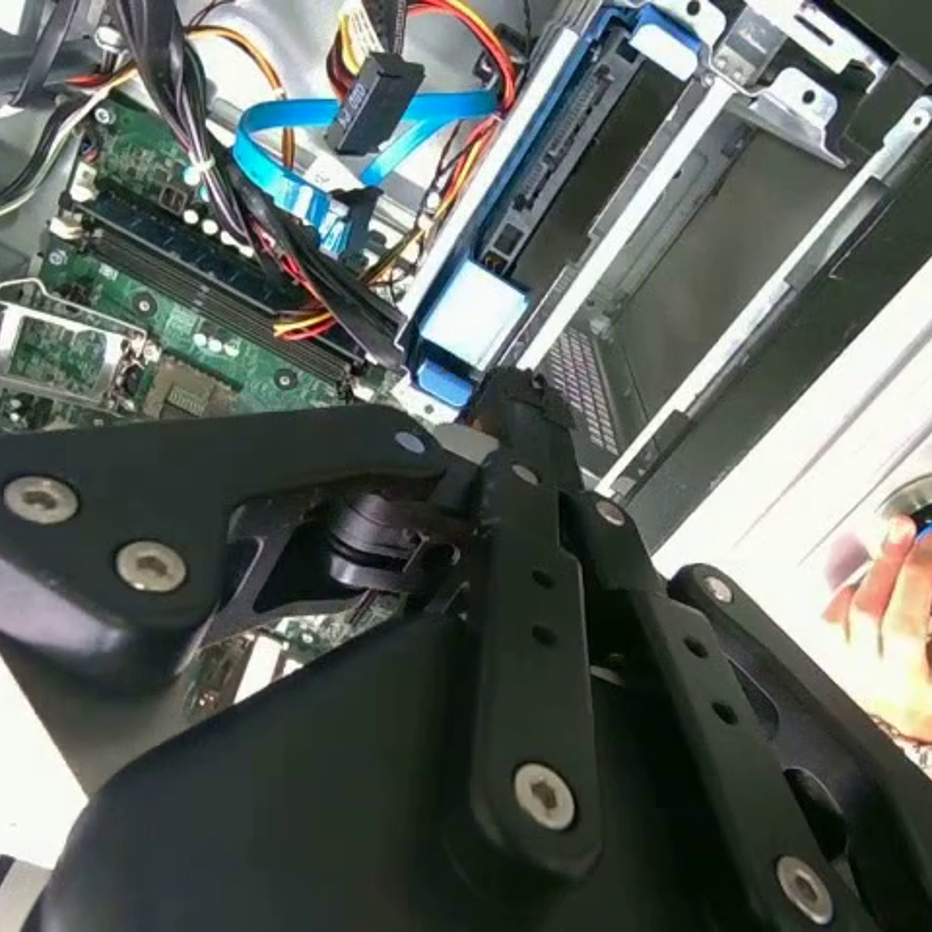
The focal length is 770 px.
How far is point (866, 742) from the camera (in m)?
0.10
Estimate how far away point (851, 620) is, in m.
0.42
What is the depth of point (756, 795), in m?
0.07
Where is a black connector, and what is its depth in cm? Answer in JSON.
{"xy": [385, 86], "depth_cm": 16.8}
